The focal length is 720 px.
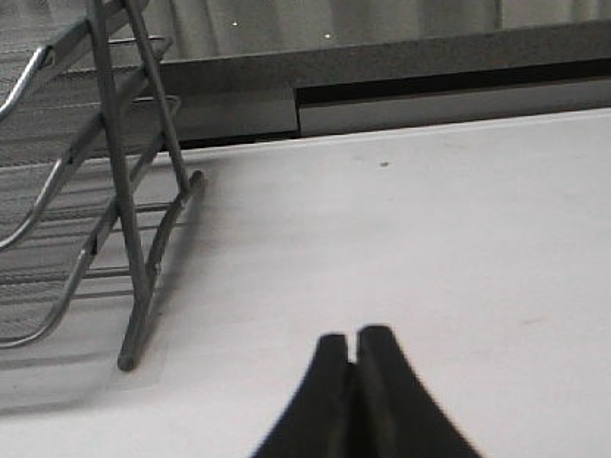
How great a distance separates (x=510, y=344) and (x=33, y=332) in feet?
0.872

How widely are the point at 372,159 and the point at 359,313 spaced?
246 mm

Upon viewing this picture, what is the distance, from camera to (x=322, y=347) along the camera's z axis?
105mm

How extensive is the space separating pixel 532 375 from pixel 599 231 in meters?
0.171

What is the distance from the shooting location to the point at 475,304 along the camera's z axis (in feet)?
1.501

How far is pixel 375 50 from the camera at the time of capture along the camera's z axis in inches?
27.47

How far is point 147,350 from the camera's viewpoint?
18.00 inches

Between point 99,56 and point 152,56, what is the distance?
0.112 m

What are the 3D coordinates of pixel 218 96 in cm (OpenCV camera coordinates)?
(-8.8, -13.4, 72.8)

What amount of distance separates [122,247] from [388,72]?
0.320m

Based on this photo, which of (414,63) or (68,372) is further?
(414,63)

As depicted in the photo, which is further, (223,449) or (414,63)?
(414,63)

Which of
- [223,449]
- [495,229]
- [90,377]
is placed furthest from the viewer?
[495,229]

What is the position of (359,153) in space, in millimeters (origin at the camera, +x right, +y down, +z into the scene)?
(52, -73, 692)

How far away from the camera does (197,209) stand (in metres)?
0.627

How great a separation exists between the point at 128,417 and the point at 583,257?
1.013 feet

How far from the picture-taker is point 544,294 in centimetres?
45.9

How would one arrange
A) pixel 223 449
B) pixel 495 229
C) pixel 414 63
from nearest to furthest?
1. pixel 223 449
2. pixel 495 229
3. pixel 414 63

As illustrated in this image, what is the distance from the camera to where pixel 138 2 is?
0.526 m

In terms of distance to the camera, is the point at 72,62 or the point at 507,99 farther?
the point at 507,99

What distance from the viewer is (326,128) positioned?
749mm

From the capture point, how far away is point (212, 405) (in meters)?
0.406

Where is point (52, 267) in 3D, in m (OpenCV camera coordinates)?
(-0.182, 0.027, 0.539)
